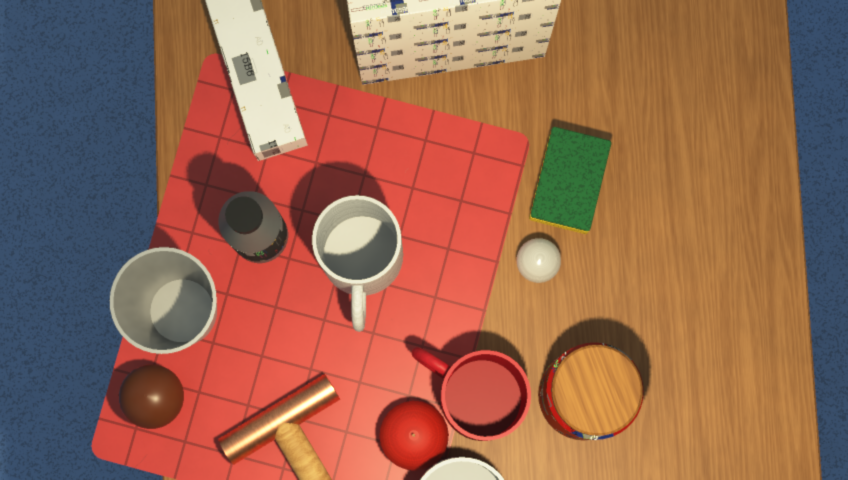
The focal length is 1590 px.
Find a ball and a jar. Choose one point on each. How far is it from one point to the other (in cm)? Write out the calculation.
Ball: at (538, 260), depth ≈ 140.1 cm
Jar: at (591, 392), depth ≈ 129.5 cm
Gap across the image ≈ 11.2 cm
Depth gap = 140.1 − 129.5 = 10.6 cm
Straight-line distance = √(gap across the image² + depth gap²) = √(11.2² + 10.6²) = 15.4 cm
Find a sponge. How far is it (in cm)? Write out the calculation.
Pixel: (570, 180)
Edges: (558, 227), (582, 134)
Size in pixels = √((582 − 558)² + (227 − 134)²) = 96 px
Physical size ≈ 8.7 cm
Distance = focal length × physical size ÷ size in pixels = 1590 × 8.7 ÷ 96 = 144.1 cm
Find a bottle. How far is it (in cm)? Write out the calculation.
Pixel: (253, 227)
Edges: (233, 248), (274, 206)
Size in pixels = √((274 − 233)² + (248 − 206)²) = 59 px
Physical size ≈ 5.0 cm
Distance = focal length × physical size ÷ size in pixels = 1590 × 5.0 ÷ 59 = 134.7 cm
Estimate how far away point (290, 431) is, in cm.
139.7
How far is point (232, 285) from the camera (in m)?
1.44
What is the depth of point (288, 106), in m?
1.42
